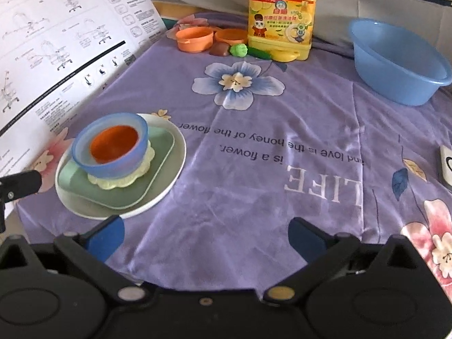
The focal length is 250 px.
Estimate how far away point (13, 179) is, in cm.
14.7
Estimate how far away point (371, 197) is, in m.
0.276
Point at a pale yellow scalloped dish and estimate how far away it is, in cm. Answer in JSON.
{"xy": [116, 183], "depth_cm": 30.1}
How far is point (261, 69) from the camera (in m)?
0.502
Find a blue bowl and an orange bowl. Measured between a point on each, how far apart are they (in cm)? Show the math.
Blue bowl: at (114, 164), depth ~ 27.7 cm
Orange bowl: at (114, 138), depth ~ 32.2 cm
Gap across the image ~ 3.7 cm
Depth gap = 32.2 - 27.7 = 4.5 cm
Total distance = sqrt(gap across the image**2 + depth gap**2) = sqrt(3.7**2 + 4.5**2) = 5.8 cm
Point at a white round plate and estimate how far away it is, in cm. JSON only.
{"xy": [175, 154], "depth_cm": 32.2}
